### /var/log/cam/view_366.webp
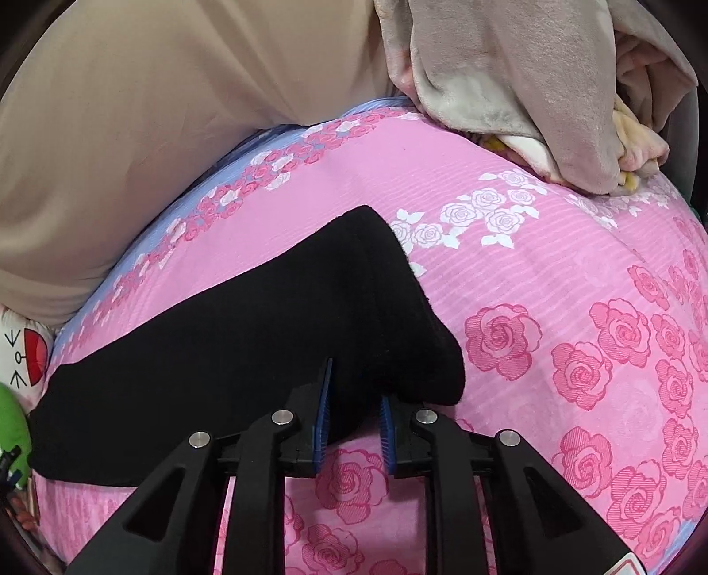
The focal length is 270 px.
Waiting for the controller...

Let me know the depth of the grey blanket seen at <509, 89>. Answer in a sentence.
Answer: The depth is 7.8 inches.
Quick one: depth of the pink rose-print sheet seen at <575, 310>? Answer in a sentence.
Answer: The camera is 4.0 inches from the pink rose-print sheet seen at <575, 310>.
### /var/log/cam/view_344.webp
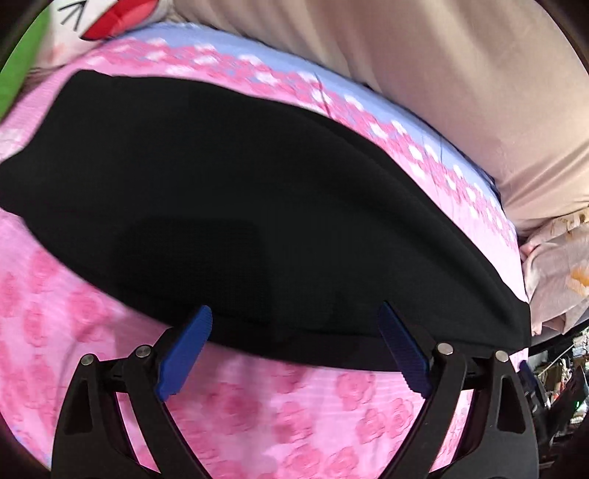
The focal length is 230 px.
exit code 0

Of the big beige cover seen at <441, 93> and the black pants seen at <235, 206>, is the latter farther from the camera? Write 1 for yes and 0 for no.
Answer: 0
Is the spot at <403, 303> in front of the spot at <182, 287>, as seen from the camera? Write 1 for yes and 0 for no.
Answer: 0
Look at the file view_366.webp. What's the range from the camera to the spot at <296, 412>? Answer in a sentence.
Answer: The depth is 3.1 inches.
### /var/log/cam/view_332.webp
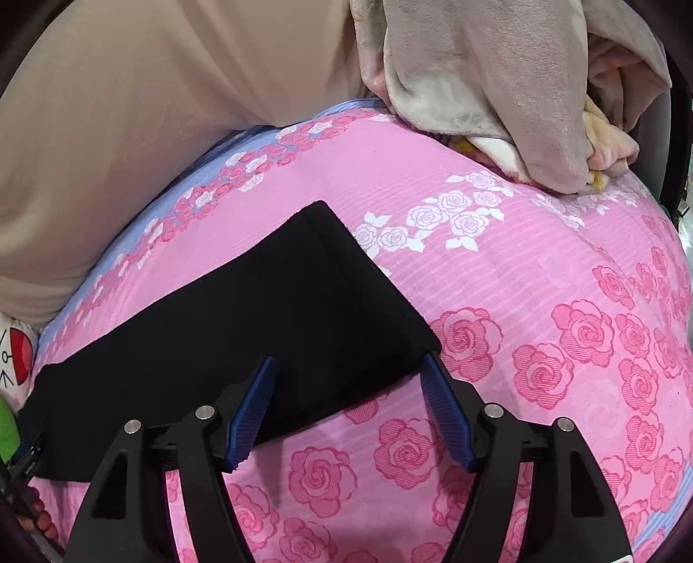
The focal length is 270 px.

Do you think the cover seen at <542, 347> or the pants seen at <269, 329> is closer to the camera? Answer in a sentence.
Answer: The cover is nearer the lens.
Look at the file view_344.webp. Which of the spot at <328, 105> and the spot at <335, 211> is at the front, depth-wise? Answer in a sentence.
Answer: That would be the spot at <335, 211>.
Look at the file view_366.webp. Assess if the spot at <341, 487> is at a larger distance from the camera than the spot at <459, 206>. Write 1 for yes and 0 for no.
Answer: 0
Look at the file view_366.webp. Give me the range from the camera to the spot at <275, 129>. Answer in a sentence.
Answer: It's roughly 16.0 inches from the lens.
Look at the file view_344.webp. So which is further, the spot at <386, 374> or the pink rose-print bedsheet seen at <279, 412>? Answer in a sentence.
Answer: That's the spot at <386, 374>.
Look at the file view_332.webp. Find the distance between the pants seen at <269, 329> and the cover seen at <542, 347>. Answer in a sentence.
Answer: It's about 5.6 inches.
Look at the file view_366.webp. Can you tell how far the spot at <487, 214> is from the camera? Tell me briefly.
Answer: About 6.2 inches from the camera.
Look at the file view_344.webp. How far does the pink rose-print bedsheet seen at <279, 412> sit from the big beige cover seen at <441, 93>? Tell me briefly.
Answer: Close to 19.5 inches.
